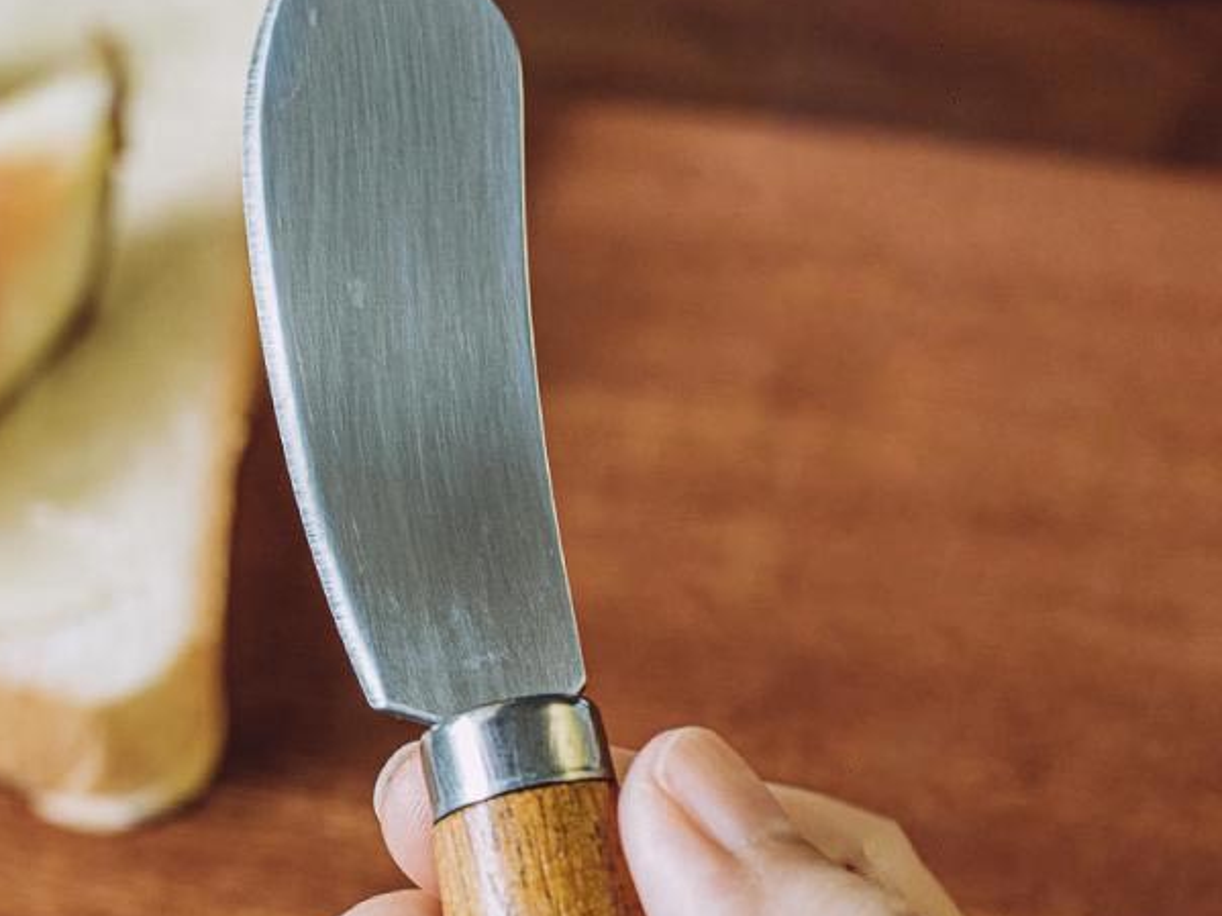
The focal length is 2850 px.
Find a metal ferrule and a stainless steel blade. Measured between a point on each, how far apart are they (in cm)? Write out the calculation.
Metal ferrule: at (513, 749), depth ≈ 20.0 cm
Stainless steel blade: at (404, 331), depth ≈ 21.2 cm
Difference across the image ≈ 3.2 cm
Depth difference = 21.2 - 20.0 = 1.2 cm
Distance = √(difference across the image² + depth difference²) = √(3.2² + 1.2²) = 3.4 cm
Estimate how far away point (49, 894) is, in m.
0.296
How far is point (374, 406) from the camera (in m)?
0.210
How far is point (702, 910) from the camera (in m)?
0.206
